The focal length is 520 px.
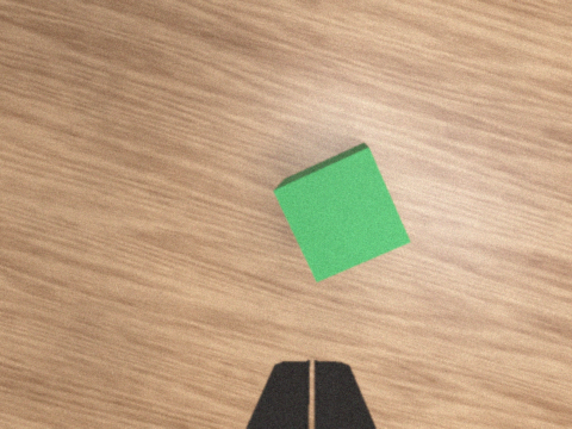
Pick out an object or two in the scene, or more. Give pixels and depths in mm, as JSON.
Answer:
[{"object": "block", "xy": [341, 212], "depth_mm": 189}]

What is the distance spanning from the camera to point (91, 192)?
9.31 inches

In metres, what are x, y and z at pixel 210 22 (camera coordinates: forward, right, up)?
(0.218, -0.031, 0.080)

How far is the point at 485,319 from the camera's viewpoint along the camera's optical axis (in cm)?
22.9

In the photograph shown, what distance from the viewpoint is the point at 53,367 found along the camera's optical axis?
0.25 metres

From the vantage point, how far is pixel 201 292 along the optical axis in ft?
0.79

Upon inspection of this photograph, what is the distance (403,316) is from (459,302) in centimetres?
2.6

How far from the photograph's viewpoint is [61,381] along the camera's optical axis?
0.26 meters

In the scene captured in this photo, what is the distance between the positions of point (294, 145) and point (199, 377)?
0.12m

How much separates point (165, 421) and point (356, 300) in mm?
110

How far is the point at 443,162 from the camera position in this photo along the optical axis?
0.717 ft

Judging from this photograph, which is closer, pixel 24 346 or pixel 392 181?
pixel 392 181

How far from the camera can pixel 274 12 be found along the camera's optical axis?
0.704 ft

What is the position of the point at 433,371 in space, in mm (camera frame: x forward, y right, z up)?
(236, 68, -72)

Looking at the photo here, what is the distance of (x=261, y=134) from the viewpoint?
224mm

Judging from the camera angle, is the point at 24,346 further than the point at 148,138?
Yes

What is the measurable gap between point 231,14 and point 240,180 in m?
0.07
